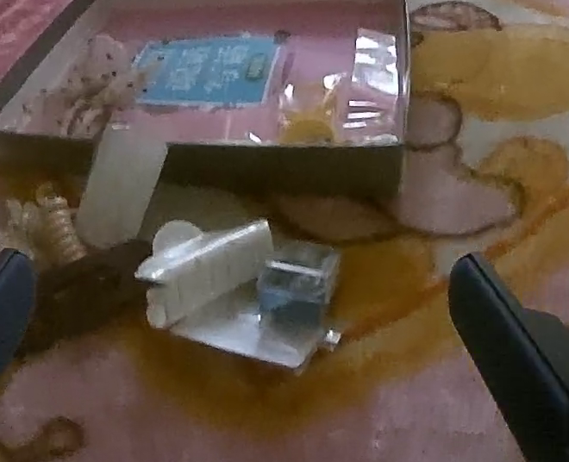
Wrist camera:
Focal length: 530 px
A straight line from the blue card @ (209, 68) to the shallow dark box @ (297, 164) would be 15 centimeters long.
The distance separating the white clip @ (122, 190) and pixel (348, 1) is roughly 27 centimeters.
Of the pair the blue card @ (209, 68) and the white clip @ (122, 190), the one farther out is the blue card.
